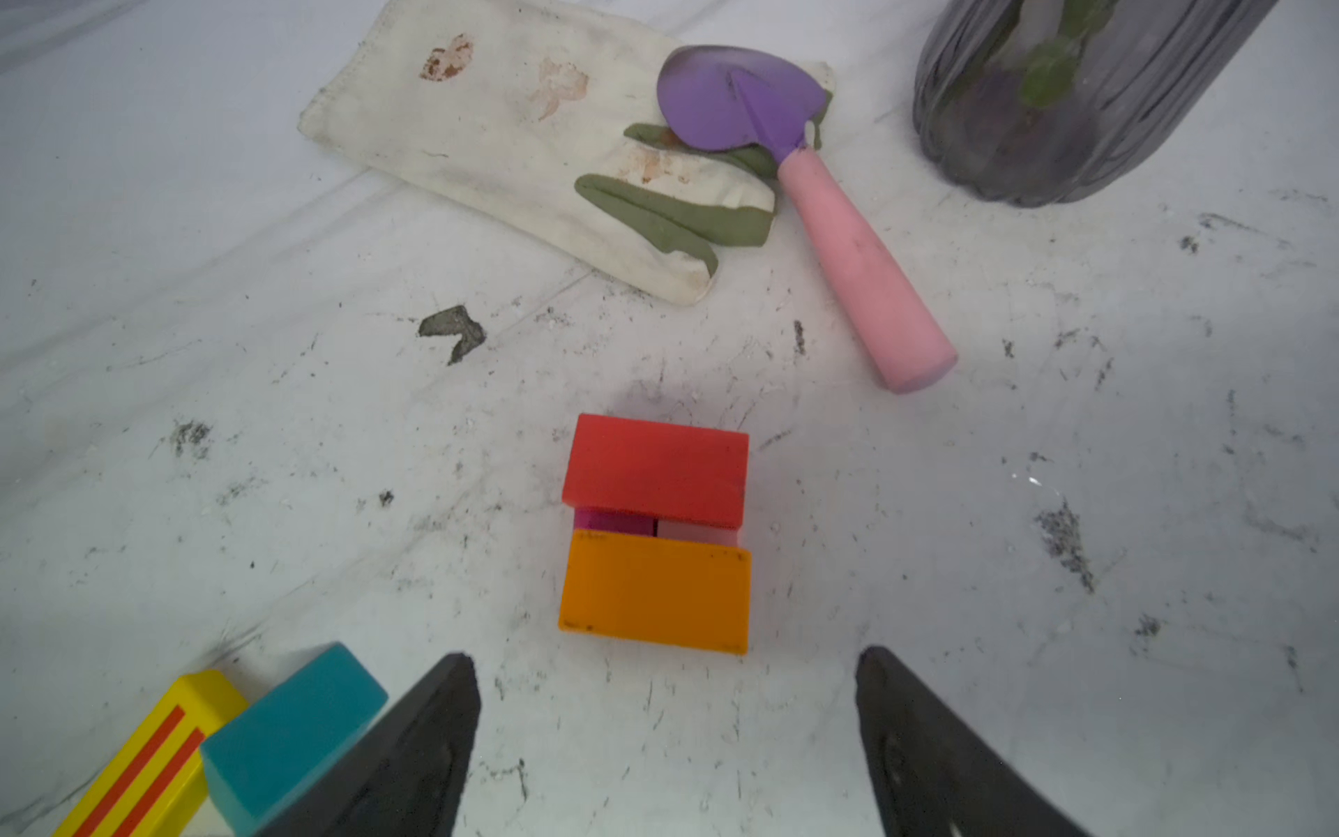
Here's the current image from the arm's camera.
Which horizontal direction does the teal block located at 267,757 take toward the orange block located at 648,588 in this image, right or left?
right
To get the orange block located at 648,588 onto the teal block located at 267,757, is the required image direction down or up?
down
